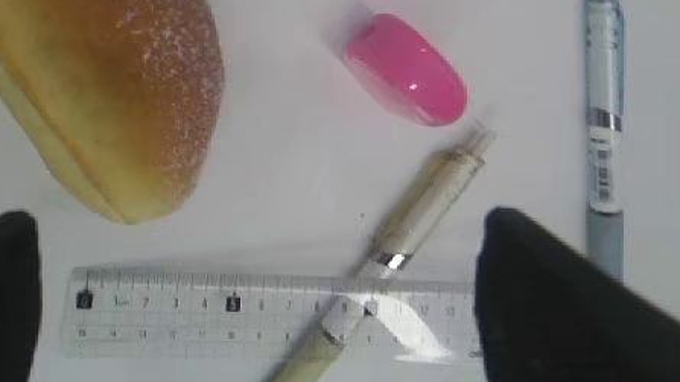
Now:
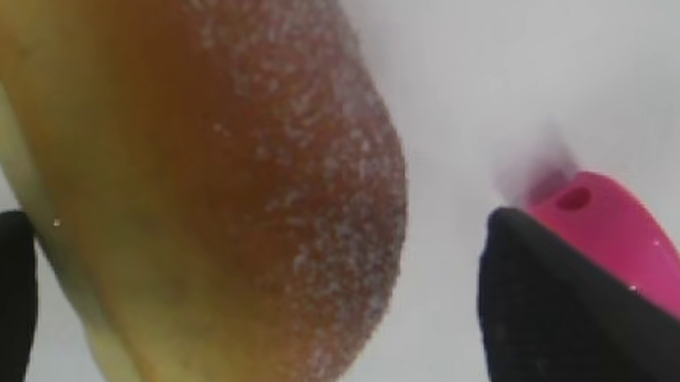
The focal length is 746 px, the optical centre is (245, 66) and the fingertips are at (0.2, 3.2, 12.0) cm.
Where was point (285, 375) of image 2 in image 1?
[162, 138]
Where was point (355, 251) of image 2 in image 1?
[180, 47]
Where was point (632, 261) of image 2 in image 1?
[408, 67]
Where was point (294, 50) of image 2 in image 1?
out of view
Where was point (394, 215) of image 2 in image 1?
[200, 22]
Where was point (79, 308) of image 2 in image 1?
[28, 129]
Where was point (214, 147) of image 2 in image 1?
out of view
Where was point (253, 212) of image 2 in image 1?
[109, 29]
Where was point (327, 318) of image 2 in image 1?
[177, 94]
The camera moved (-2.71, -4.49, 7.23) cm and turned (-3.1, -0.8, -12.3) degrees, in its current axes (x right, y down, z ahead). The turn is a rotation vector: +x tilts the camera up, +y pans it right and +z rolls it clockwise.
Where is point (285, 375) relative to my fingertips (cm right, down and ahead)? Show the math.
Match in image 1: (162, 138)
Lens distortion: small
With the camera's turn undone = (162, 138) rotated by (3.1, 0.8, 12.3) degrees = (164, 80)
Shift in y = 80 - 375 = -295 px
Pixels from centre = 80 - 66 = 14 px
Depth = (focal length · move down - pixels from centre · move ahead) / shift = (746 · (-4.49) - 14 · 7.23) / (-295) = (-3349.54 - 101.22) / (-295) = -3450.76 / (-295) = 11.7 cm
Right of the camera = (x - centre x) · depth / focal length = (285 - 245) · 11.7 / 746 = 0.6 cm
Down from the camera = (y - centre y) · depth / focal length = (375 - 66) · 11.7 / 746 = 4.8 cm
Offset = (right, down, depth) - fingertips = (0.6, 4.8, 11.7) - (0.2, 3.2, 12.0) = (0.4, 1.6, -0.3) cm
Between the fingers? maybe
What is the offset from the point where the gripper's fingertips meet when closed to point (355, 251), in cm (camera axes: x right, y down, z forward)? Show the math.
Match in image 1: (180, 47)
Lens distortion: small
With the camera's turn undone = (180, 47) rotated by (3.1, 0.8, 12.3) degrees = (200, -5)
Shift in y = -5 - 251 = -256 px
Pixels from centre = -5 - 66 = -71 px
Depth = (focal length · move down - pixels from centre · move ahead) / shift = (746 · (-4.49) - (-71) · 7.23) / (-256) = (-3349.54 - (-513.33)) / (-256) = -2836.21 / (-256) = 11.1 cm
Right of the camera = (x - centre x) · depth / focal length = (355 - 245) · 11.1 / 746 = 1.6 cm
Down from the camera = (y - centre y) · depth / focal length = (251 - 66) · 11.1 / 746 = 2.8 cm
Offset = (right, down, depth) - fingertips = (1.6, 2.8, 11.1) - (0.2, 3.2, 12.0) = (1.4, -0.4, -0.9) cm
Between the fingers? yes
